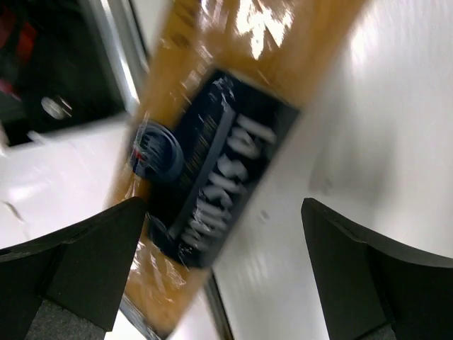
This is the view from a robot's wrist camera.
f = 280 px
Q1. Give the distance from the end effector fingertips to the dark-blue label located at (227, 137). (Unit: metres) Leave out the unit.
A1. 0.045

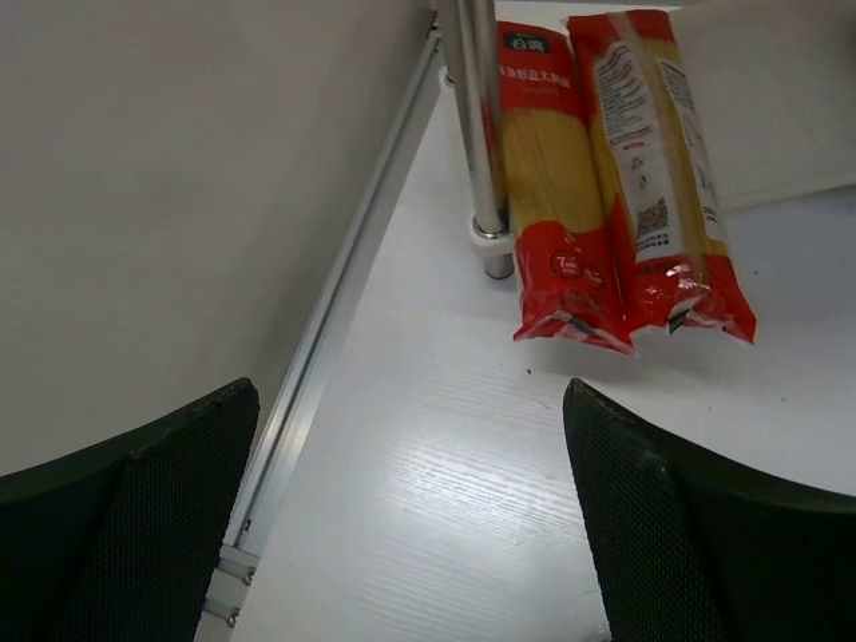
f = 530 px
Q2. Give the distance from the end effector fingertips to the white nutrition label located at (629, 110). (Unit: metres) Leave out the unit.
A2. 0.313

